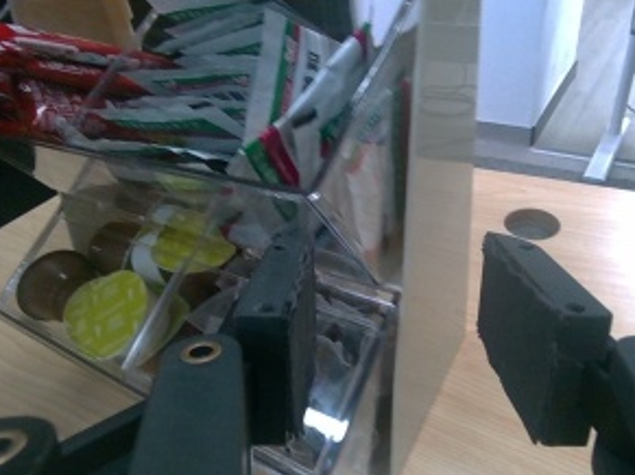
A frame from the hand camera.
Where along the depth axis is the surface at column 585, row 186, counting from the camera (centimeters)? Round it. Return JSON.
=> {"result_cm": 46}
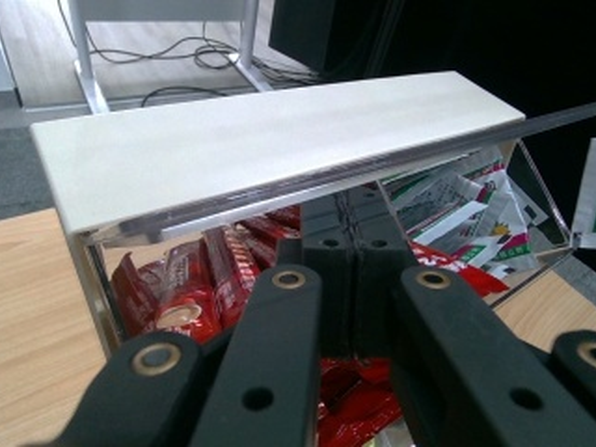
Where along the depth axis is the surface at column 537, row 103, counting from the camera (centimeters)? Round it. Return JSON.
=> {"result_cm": 112}
